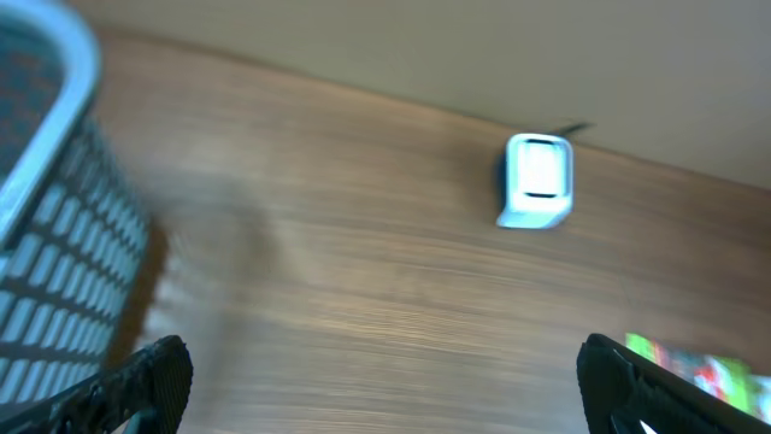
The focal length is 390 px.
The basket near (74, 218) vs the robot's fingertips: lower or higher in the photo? Higher
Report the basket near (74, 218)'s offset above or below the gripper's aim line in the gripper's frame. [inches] Down by 2.1 inches
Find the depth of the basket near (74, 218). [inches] 11.1 inches
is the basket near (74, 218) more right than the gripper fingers No
